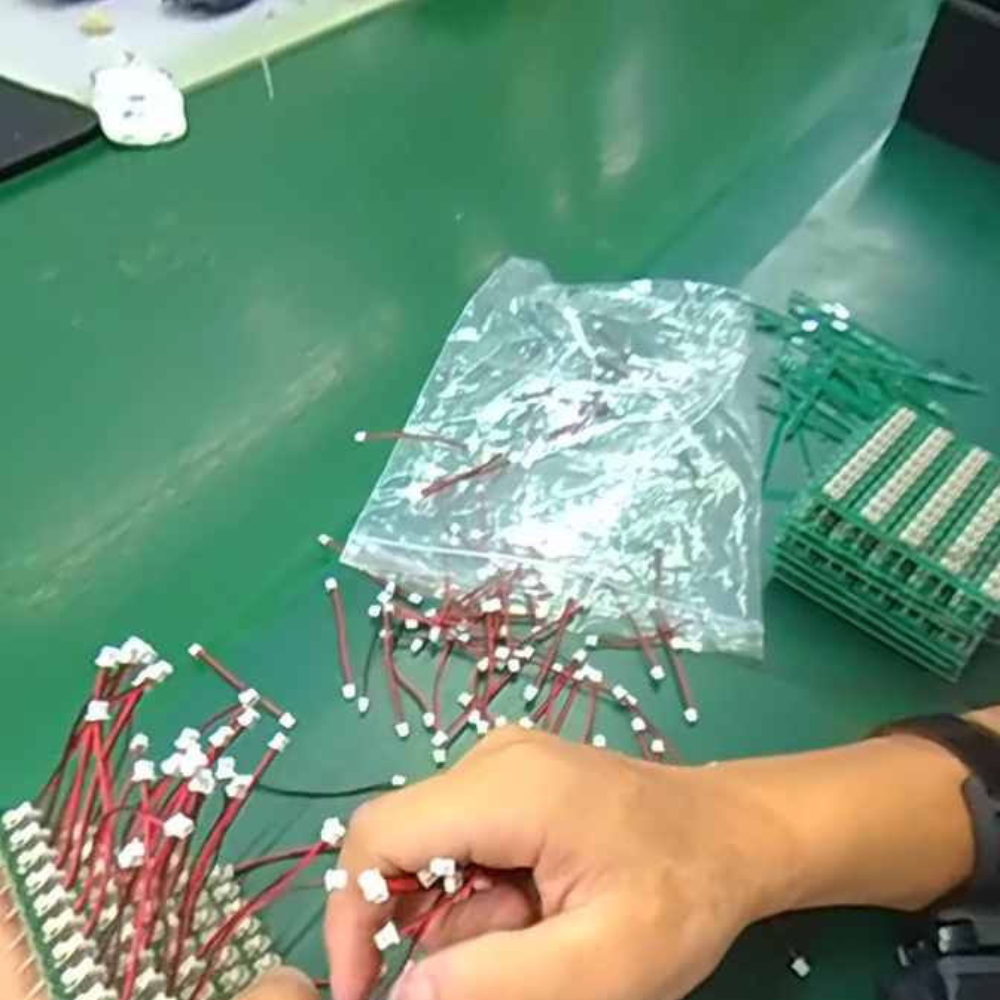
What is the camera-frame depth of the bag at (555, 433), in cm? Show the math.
Edges: (346, 539), (759, 537)
True size across the line of sight: about 20.4 cm
Size in the image = sqrt((759 - 346)^2 + (539 - 537)^2) = 413 px
Focal length: about 900 px
Distance = focal length * true size / size in the image = 900 * 20.4 / 413 = 44.5 cm
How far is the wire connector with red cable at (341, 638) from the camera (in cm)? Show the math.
Edges: (330, 577), (350, 701)
True size across the line of sight: about 5.0 cm
Size in the image = sqrt((350 - 330)^2 + (701 - 577)^2) = 126 px
Distance = focal length * true size / size in the image = 900 * 5.0 / 126 = 35.7 cm
